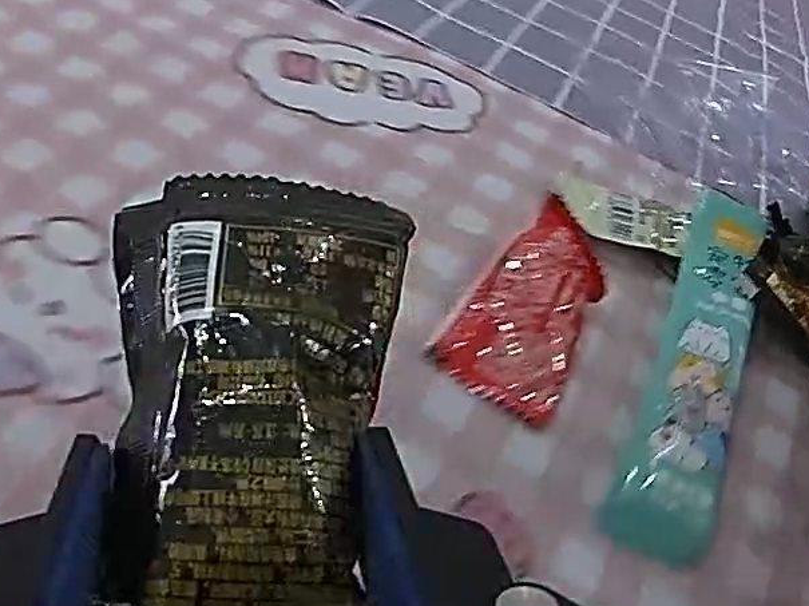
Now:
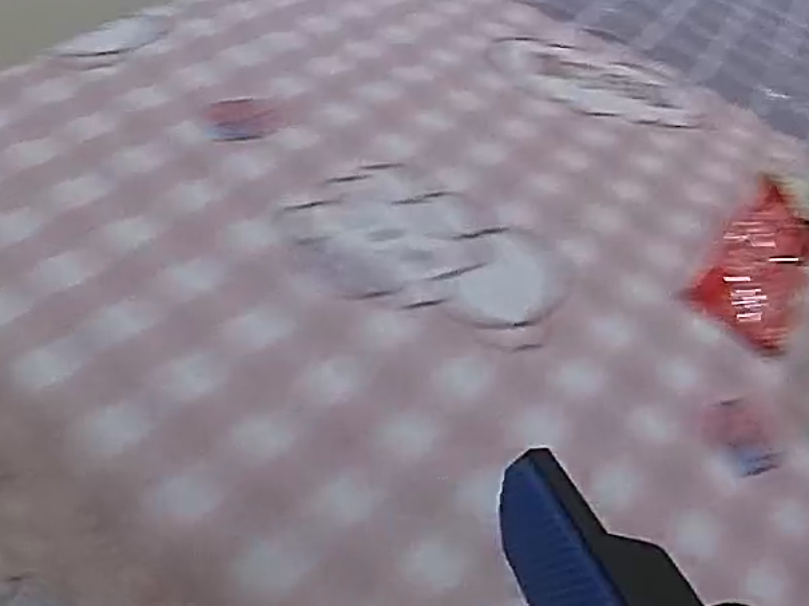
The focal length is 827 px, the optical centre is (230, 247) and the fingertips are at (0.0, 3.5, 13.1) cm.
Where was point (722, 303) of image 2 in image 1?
[479, 362]
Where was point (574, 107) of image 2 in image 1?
[320, 118]
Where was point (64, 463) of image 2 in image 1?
out of view
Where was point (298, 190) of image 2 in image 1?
out of view
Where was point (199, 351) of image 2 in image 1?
out of view
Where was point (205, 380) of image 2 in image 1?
out of view
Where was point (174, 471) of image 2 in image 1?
out of view
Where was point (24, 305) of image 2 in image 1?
out of view
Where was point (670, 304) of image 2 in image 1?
[410, 369]
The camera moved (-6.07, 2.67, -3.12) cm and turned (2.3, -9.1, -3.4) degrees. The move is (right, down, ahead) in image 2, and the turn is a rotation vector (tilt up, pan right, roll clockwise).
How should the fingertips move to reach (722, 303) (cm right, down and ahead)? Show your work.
Same point in image 1: (479, 362)
Lens distortion: large, but it mostly cancels out here
Without the rotation = (479, 362) rotated by (-2.3, 9.1, 3.4) degrees = (624, 424)
Shift in y = 424 - 303 = 121 px
Pixels from centre = 424 - 247 = 177 px
Depth = (focal length * move down - pixels from centre * move ahead) / shift = (827 * 2.67 - 177 * (-3.12)) / 121 = (2208.09 - (-552.24)) / 121 = 2760.33 / 121 = 22.8 cm
Right of the camera: about 15.6 cm
Down from the camera: about 1.8 cm
From the fingertips = (right, down, depth) - fingertips = (15.6, 1.8, 22.8) - (0.0, 3.5, 13.1) = (15.6, -1.7, 9.7) cm
Would the fingertips close on that exact spot? no
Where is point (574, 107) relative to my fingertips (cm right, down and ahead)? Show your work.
Same point in image 1: (320, 118)
Lens distortion: too large to triangulate
Estimated depth: about 31.4 cm
Right of the camera: about 14.0 cm
Down from the camera: about -5.7 cm
From the fingertips = (right, down, depth) - fingertips = (14.0, -5.7, 31.4) - (0.0, 3.5, 13.1) = (14.0, -9.2, 18.3) cm
Would the fingertips close on that exact spot? no
